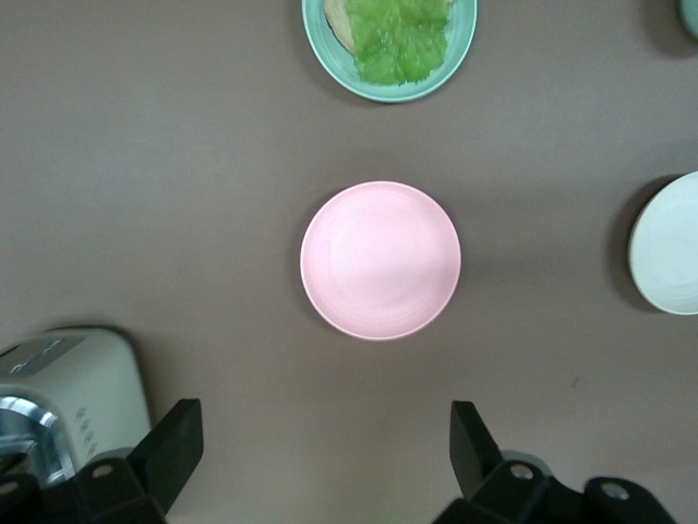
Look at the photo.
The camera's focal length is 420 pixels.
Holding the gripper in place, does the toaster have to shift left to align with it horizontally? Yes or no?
No
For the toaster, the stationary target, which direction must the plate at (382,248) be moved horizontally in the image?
Left
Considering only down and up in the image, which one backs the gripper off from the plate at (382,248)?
Down
